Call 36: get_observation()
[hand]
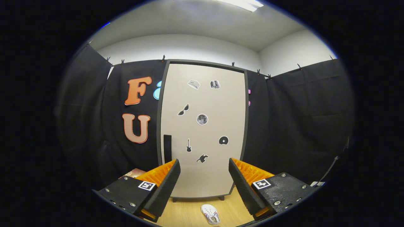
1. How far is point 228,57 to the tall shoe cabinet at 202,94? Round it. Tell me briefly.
approx 144 centimetres
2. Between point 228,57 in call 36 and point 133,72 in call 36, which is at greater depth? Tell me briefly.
Point 228,57 in call 36, by depth.
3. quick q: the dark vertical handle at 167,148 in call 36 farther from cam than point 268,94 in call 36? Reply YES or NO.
NO
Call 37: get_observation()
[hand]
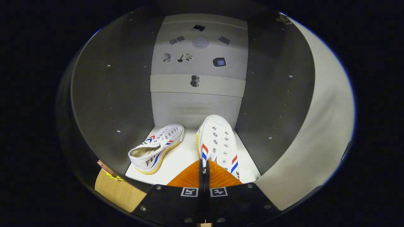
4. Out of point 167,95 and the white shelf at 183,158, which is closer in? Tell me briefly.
It's the white shelf at 183,158.
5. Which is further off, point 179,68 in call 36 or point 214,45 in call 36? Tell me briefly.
Point 214,45 in call 36 is further.
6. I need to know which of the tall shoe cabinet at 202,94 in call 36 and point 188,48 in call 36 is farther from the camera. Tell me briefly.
Point 188,48 in call 36, by depth.
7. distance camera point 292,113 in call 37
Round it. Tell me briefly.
Maybe 14 centimetres.
